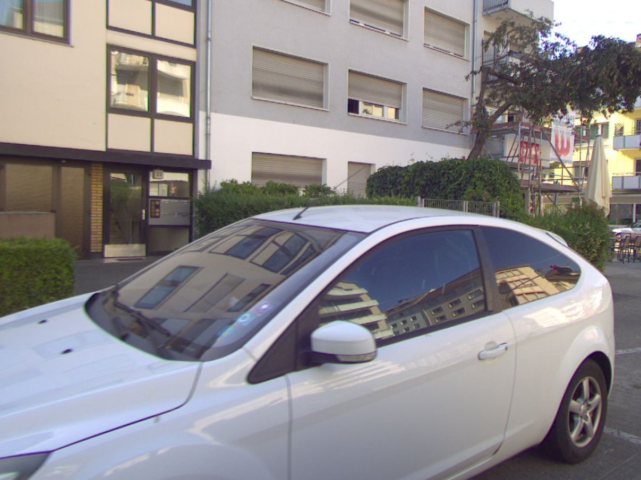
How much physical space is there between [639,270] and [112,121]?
13636mm

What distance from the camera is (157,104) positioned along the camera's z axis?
15406mm

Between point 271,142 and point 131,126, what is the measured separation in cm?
376

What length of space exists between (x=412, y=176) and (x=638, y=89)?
17.6ft

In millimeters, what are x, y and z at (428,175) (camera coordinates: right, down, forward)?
(2437, -1386, 11676)

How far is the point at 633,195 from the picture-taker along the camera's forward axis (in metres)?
37.1

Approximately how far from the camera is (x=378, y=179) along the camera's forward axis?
12916mm

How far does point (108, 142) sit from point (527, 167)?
17.0 metres

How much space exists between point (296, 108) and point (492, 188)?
705cm

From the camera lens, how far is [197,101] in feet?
44.7

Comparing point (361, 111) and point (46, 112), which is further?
point (361, 111)

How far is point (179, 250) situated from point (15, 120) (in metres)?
10.2

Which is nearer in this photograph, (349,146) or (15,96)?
(15,96)

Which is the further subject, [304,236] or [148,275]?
[148,275]

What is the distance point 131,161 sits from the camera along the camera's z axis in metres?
11.8

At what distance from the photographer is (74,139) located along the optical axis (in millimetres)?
11996

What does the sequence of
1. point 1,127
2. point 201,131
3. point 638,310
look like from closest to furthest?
point 638,310 < point 1,127 < point 201,131

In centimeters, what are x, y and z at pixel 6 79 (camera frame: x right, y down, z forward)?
(-650, -322, 1117)

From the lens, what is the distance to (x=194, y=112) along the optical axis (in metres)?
13.7

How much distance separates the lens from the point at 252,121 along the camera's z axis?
14.5 meters

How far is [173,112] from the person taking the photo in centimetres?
1489

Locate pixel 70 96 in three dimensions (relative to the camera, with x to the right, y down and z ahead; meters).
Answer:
(-5.55, -3.09, 11.92)

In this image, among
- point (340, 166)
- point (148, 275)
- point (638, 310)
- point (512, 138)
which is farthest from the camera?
point (512, 138)
